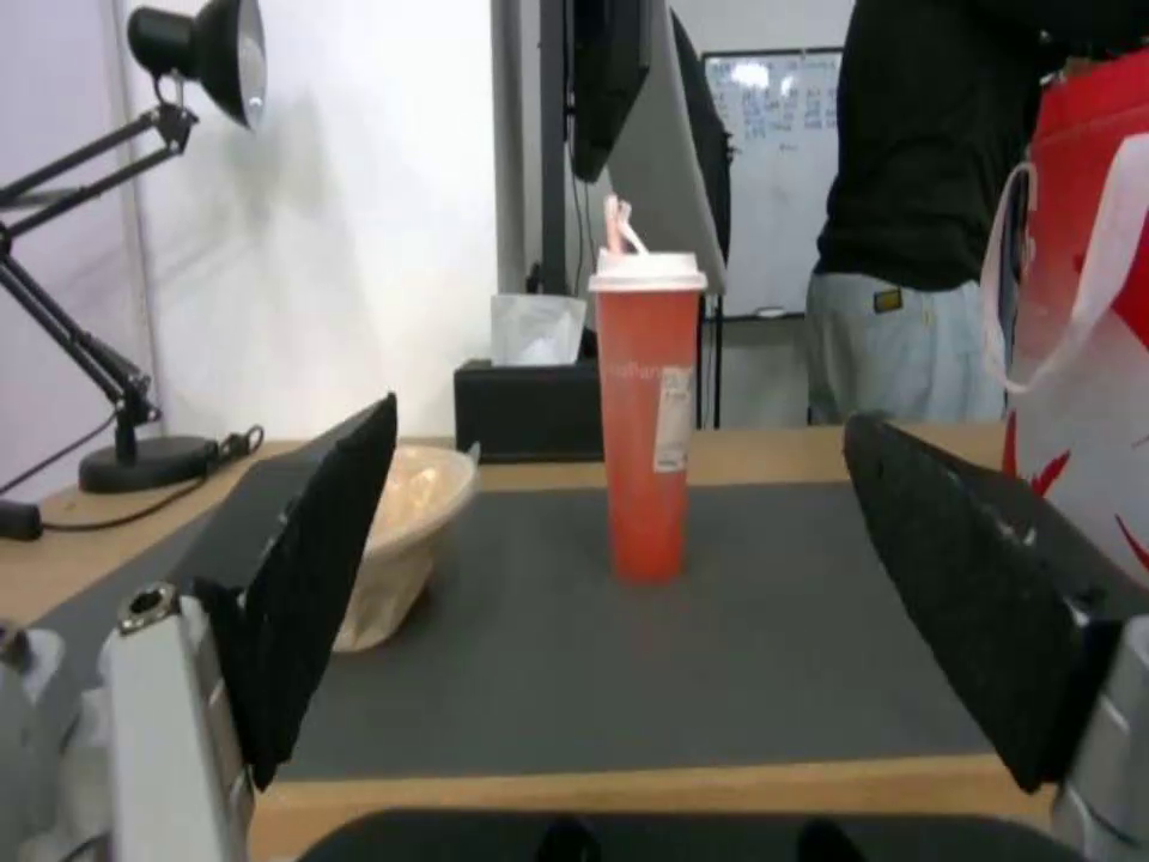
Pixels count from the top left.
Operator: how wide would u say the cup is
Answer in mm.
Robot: 70 millimeters
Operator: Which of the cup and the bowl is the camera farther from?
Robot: the cup
